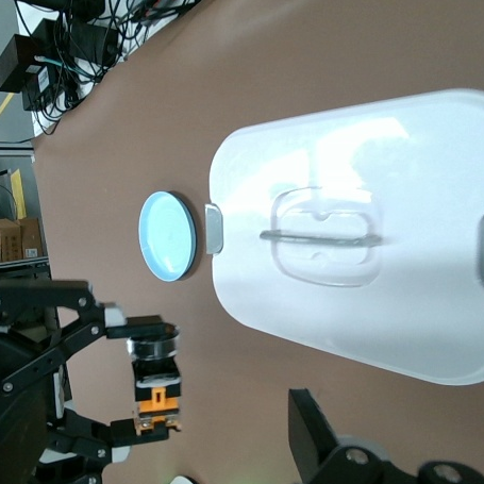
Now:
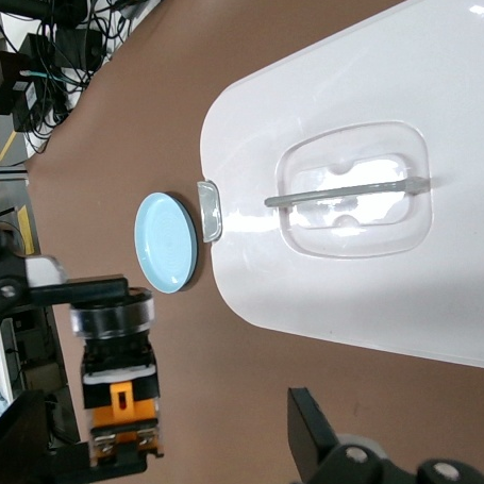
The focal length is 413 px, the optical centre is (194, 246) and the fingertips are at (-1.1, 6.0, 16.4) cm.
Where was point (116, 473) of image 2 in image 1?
[150, 440]
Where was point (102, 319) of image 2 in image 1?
[148, 348]
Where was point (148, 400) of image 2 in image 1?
[173, 397]
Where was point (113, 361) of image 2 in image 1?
[153, 373]
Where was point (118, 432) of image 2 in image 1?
[154, 415]
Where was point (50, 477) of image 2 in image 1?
[111, 440]
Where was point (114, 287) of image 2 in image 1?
[157, 328]
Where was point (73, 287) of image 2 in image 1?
[132, 328]
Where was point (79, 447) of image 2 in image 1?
[127, 422]
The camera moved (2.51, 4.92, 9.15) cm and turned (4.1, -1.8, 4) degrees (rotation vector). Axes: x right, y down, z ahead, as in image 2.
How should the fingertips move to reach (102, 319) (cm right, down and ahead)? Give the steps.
Same point in image 1: (148, 348)
Lens distortion: small
With the camera's turn undone = (148, 348) rotated by (-4.1, 1.8, -4) degrees = (169, 382)
Disparity in x = 169 - 102 = 67 px
Pixels from centre = 169 - 194 = -25 px
Depth = (focal length * move right - pixels from centre * move ahead) / disparity = (413 * 2.51 - (-25) * 9.15) / 67 = (1036.63 - (-228.75)) / 67 = 1265.38 / 67 = 18.9 cm
Right of the camera = (x - centre x) * depth / focal length = (102 - 194) * 18.9 / 413 = -4.2 cm
Down from the camera = (y - centre y) * depth / focal length = (319 - 246) * 18.9 / 413 = 3.3 cm
Offset = (right, down, depth) - fingertips = (-4.2, 3.3, 18.9) - (-1.1, 6.0, 16.4) = (-3.1, -2.7, 2.5) cm
Between the fingers? no
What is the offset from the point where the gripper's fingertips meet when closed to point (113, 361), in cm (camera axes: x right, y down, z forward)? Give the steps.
Same point in image 1: (153, 373)
Lens distortion: small
With the camera's turn undone = (153, 373) rotated by (-4.1, 1.8, -4) degrees = (175, 408)
Disparity in x = 175 - 113 = 62 px
Pixels from centre = 175 - 194 = -19 px
Depth = (focal length * move right - pixels from centre * move ahead) / disparity = (413 * 2.51 - (-19) * 9.15) / 62 = (1036.63 - (-173.85)) / 62 = 1210.48 / 62 = 19.5 cm
Right of the camera = (x - centre x) * depth / focal length = (113 - 194) * 19.5 / 413 = -3.8 cm
Down from the camera = (y - centre y) * depth / focal length = (361 - 246) * 19.5 / 413 = 5.4 cm
Offset = (right, down, depth) - fingertips = (-3.8, 5.4, 19.5) - (-1.1, 6.0, 16.4) = (-2.7, -0.6, 3.1) cm
Between the fingers? no
